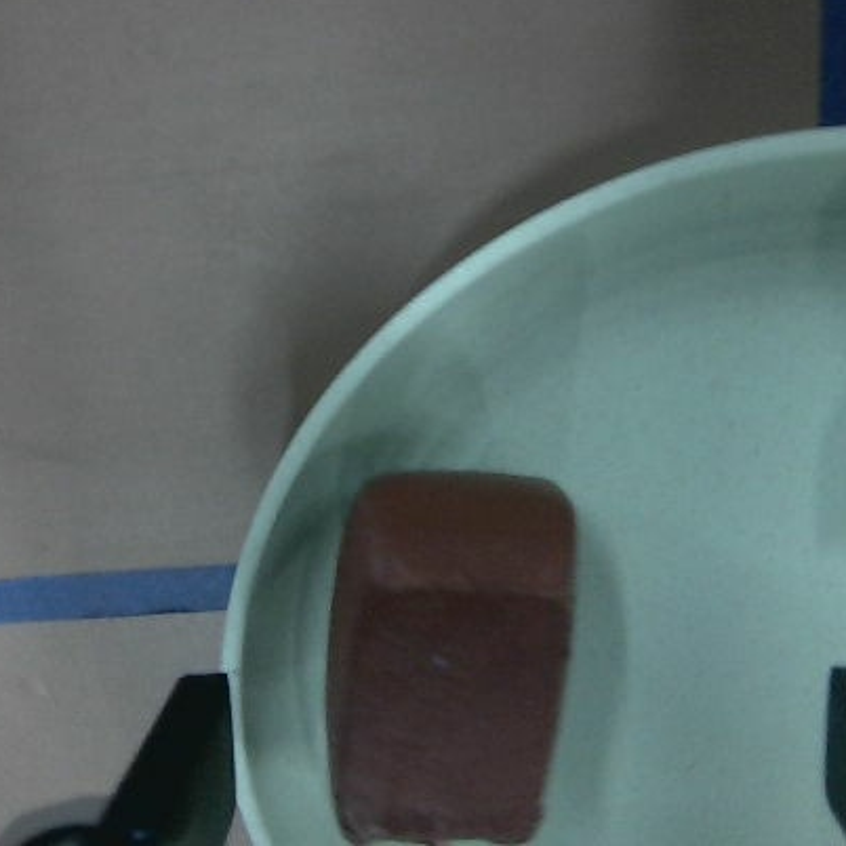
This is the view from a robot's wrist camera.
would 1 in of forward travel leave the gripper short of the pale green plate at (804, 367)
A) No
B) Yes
A
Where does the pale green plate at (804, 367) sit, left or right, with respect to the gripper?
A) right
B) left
A
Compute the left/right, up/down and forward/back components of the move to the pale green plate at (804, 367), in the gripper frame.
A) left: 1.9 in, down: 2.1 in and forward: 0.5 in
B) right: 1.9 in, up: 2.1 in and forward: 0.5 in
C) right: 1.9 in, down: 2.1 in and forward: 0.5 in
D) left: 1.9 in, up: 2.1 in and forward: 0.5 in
B
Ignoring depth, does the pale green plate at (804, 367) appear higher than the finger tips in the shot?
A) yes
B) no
A
